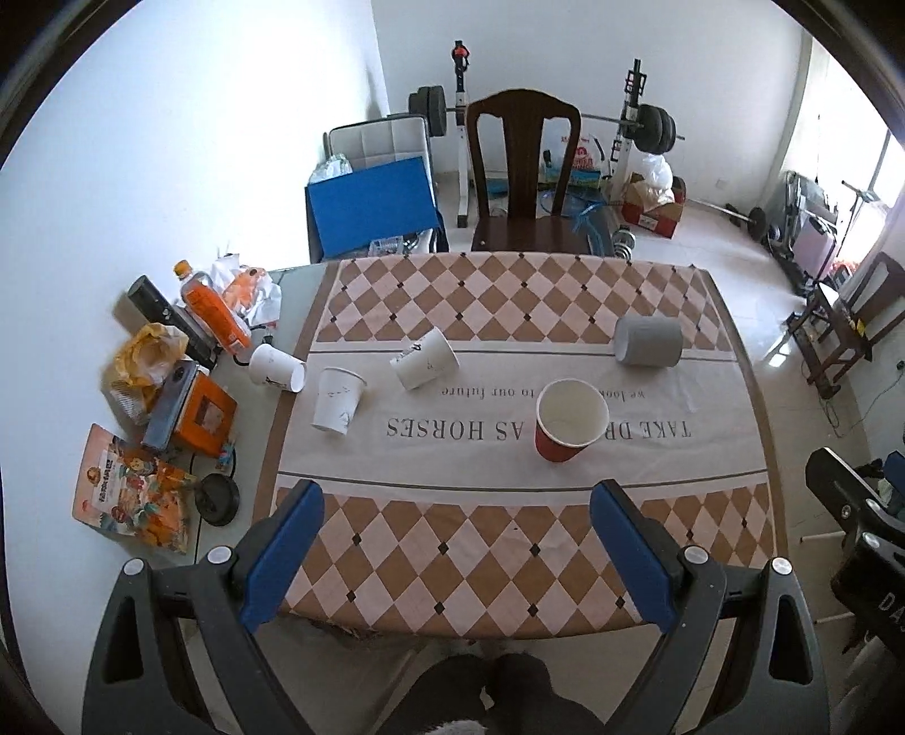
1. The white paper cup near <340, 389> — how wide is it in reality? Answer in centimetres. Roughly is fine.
Looks like 6 centimetres.
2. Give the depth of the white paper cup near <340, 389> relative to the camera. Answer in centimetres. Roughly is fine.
Depth: 49 centimetres.
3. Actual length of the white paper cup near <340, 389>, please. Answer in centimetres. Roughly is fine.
I'd put the white paper cup near <340, 389> at 10 centimetres.
